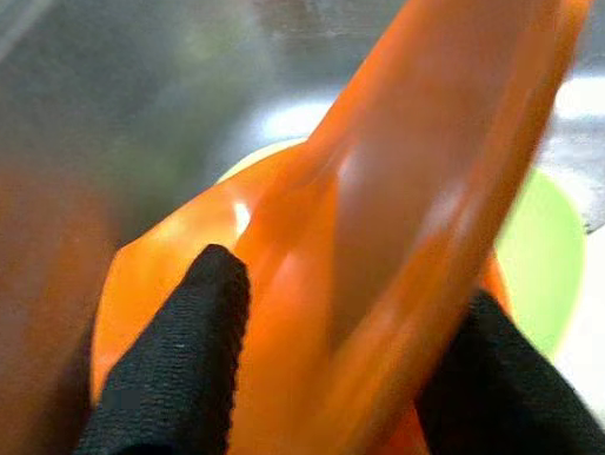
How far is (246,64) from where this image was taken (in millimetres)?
298

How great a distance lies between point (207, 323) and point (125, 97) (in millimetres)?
221

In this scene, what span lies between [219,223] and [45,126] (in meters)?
0.092

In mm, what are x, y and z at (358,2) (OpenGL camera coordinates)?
(32, 131, -274)

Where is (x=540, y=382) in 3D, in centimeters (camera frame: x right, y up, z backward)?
(3.3, -2.1, -6.5)

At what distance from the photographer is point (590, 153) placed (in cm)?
26.1

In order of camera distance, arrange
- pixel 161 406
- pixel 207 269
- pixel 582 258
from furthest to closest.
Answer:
1. pixel 582 258
2. pixel 207 269
3. pixel 161 406

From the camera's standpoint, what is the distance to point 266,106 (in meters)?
0.316

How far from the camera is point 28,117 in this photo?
0.684 ft

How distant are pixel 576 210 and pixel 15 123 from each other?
25.8 cm

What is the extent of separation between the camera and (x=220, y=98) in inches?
11.90

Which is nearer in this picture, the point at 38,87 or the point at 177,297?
the point at 177,297

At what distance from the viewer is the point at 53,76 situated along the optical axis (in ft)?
0.723

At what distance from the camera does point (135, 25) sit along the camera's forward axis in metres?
0.252

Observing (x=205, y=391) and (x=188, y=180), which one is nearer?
(x=205, y=391)

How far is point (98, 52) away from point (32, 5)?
34 millimetres

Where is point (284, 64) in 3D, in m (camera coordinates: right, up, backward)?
(-0.012, 0.106, -0.304)

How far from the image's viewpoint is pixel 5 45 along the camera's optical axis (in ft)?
0.669

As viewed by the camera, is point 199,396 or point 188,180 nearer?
point 199,396

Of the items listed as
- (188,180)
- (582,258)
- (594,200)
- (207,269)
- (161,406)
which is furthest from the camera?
(188,180)

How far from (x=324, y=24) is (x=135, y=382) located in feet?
0.886

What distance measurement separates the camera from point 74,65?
0.229m

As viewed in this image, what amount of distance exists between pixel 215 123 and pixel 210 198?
8.4 centimetres
